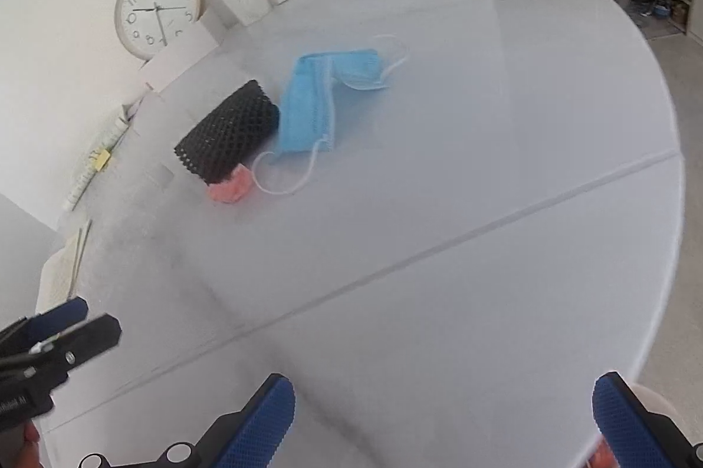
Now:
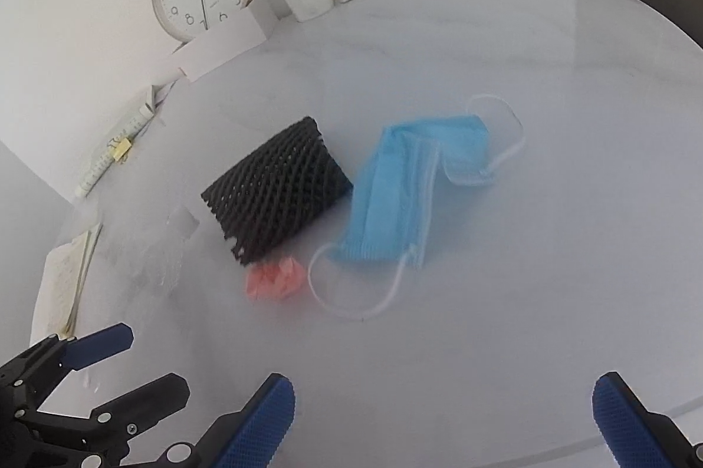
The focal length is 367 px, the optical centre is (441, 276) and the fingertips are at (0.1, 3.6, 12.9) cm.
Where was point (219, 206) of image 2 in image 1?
[187, 151]
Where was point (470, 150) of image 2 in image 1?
[365, 68]
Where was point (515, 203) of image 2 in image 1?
[401, 94]
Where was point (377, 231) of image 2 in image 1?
[298, 131]
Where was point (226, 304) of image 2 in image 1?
[196, 224]
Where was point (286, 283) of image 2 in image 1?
[238, 185]
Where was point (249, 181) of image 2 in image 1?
[209, 130]
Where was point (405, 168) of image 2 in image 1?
[313, 82]
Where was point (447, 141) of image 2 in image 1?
[346, 63]
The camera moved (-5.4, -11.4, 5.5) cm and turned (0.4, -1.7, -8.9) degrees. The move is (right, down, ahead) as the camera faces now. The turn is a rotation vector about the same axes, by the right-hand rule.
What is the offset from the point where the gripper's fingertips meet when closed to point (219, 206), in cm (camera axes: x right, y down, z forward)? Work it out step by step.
Match in image 1: (187, 151)
Lens distortion: too large to triangulate
Depth ≈ 25.6 cm
Right of the camera ≈ -18.2 cm
Down from the camera ≈ -5.8 cm
From the fingertips = (right, down, depth) − fingertips = (-18.2, -5.8, 25.6) − (0.1, 3.6, 12.9) = (-18.3, -9.4, 12.7) cm
If I closed now, would that point be between the fingertips? no
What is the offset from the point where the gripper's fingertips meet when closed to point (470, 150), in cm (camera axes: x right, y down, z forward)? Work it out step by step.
Match in image 1: (365, 68)
Lens distortion: too large to triangulate
Depth ≈ 25.0 cm
Right of the camera ≈ 2.1 cm
Down from the camera ≈ -9.0 cm
From the fingertips = (right, down, depth) − fingertips = (2.1, -9.0, 25.0) − (0.1, 3.6, 12.9) = (2.0, -12.6, 12.1) cm
If I closed now, would that point be between the fingertips? no
